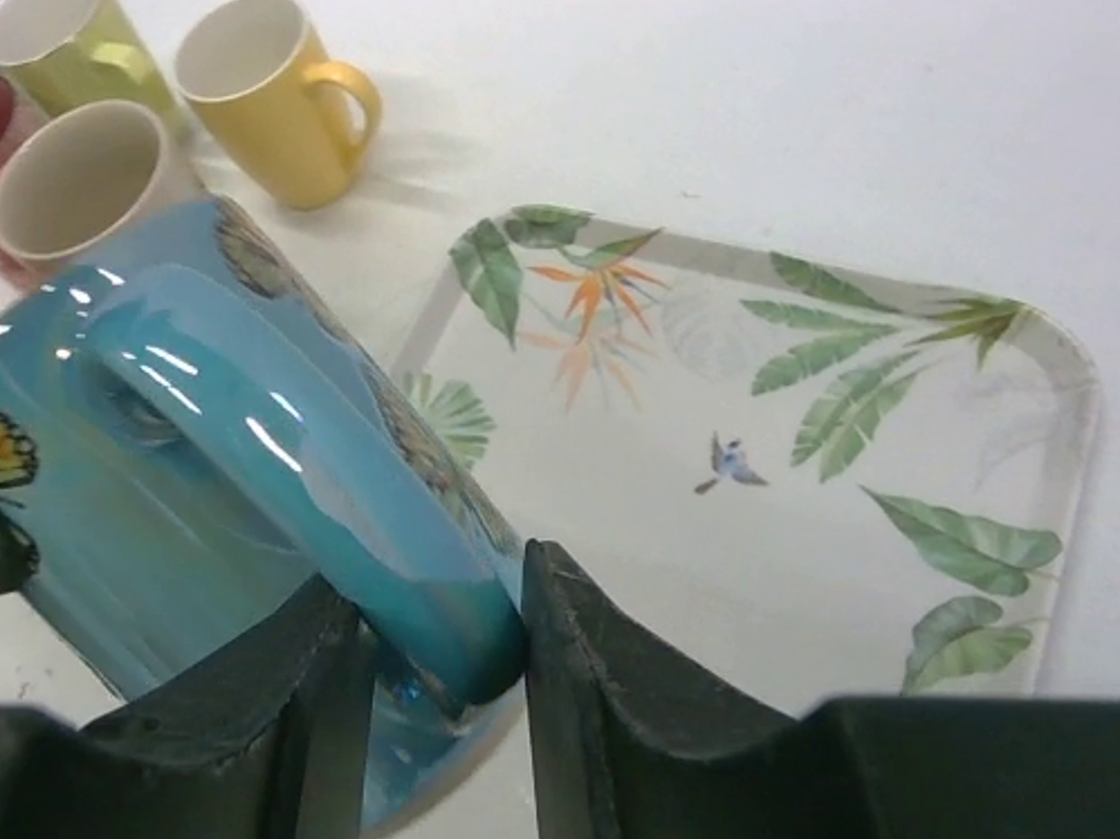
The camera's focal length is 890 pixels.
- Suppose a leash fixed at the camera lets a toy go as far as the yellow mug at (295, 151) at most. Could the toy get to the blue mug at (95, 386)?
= yes
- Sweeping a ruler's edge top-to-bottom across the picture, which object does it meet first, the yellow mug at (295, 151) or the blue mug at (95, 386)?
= the yellow mug
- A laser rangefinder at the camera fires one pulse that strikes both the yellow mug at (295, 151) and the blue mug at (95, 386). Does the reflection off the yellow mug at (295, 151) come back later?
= yes
